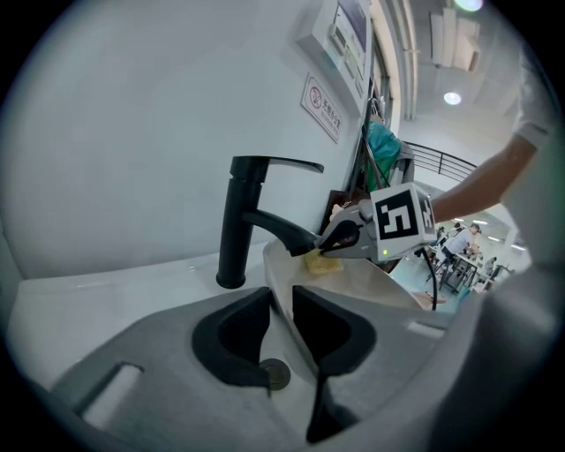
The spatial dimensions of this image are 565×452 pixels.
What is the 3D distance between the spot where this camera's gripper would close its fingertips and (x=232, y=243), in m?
0.082

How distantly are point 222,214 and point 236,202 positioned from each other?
0.400 feet

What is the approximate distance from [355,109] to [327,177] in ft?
1.067

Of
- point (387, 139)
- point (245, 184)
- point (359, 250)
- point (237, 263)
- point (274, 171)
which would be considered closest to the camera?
point (245, 184)

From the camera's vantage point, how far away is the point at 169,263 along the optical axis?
0.171m

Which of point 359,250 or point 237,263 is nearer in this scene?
point 237,263

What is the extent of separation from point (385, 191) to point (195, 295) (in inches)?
11.12

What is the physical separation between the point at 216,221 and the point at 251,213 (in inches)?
5.28

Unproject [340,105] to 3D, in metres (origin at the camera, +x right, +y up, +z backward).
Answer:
(0.222, 0.449, -0.383)

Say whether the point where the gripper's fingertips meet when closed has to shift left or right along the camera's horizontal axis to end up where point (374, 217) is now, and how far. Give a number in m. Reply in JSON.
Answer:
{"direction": "right", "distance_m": 0.116}

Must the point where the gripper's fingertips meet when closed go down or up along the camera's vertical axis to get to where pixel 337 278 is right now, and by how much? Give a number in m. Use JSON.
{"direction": "down", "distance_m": 0.046}

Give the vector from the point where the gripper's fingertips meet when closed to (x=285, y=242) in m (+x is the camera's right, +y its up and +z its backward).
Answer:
(-0.004, 0.036, -0.016)

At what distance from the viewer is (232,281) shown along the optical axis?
168mm

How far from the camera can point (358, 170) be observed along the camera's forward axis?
0.534 m

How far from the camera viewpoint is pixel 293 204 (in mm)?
393

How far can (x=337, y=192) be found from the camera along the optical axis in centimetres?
53.9

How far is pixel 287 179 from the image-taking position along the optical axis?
0.336m

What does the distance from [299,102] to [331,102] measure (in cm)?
18.0

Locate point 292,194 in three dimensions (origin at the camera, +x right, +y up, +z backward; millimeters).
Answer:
(31, 83, -373)

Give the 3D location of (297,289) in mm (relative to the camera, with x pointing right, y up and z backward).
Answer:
(12, -49, -95)

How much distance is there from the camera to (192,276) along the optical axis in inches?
6.77

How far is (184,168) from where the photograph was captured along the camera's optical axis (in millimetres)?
166

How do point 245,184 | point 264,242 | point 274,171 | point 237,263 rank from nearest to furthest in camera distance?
point 245,184, point 237,263, point 274,171, point 264,242

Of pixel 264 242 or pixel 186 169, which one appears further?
pixel 264 242

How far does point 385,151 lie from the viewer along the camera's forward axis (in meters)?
0.547

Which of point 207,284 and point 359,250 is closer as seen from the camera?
point 207,284

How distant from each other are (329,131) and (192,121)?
16.58 inches
